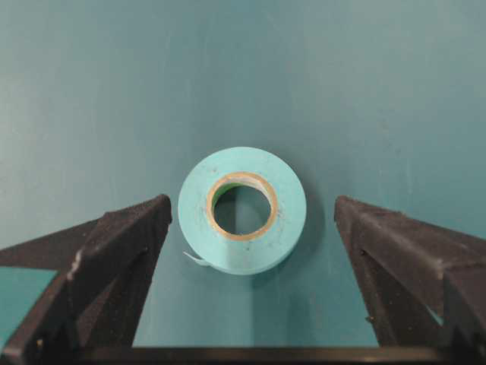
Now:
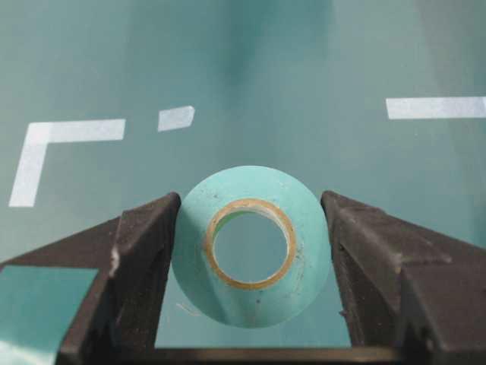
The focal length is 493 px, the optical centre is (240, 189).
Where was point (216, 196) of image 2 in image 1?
moved
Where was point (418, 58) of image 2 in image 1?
out of view
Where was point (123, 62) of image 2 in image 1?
out of view
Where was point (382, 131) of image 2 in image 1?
out of view
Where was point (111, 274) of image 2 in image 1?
on the gripper
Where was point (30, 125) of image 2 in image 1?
out of view
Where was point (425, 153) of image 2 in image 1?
out of view
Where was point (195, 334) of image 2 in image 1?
hidden
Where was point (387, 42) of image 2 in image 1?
out of view
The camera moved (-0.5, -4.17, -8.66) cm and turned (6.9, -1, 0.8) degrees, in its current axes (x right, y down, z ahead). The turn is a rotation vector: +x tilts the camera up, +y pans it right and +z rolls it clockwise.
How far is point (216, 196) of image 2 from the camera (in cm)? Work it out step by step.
In image 1: it moved, so can't triangulate
Depth: about 16.0 cm
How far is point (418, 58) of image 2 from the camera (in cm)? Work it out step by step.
In image 1: out of view, so can't triangulate
Depth: about 37.5 cm
